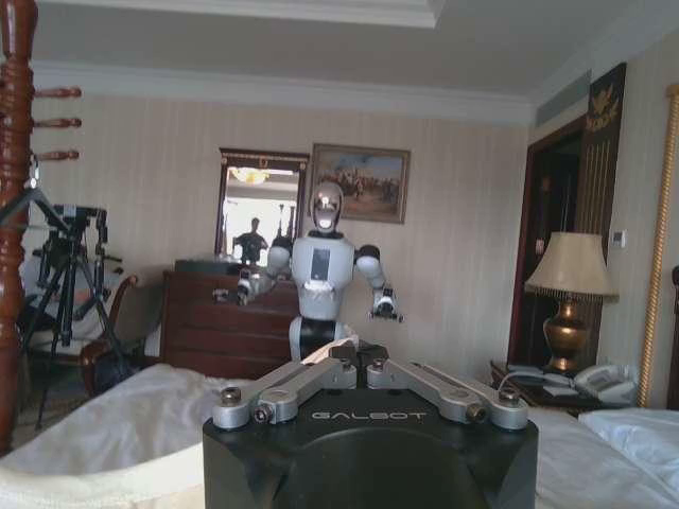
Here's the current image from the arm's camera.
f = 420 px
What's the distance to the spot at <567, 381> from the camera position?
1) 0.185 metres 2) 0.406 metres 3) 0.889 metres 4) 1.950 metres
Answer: 4
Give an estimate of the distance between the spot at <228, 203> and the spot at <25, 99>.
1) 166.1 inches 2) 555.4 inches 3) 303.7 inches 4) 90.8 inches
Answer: 4
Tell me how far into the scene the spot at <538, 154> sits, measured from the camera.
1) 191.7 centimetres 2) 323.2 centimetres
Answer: 2
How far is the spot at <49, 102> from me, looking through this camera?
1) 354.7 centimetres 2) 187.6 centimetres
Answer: 1
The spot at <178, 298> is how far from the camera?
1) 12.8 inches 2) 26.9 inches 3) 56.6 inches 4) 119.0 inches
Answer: 4
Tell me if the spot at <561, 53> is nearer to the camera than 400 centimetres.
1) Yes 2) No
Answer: 1
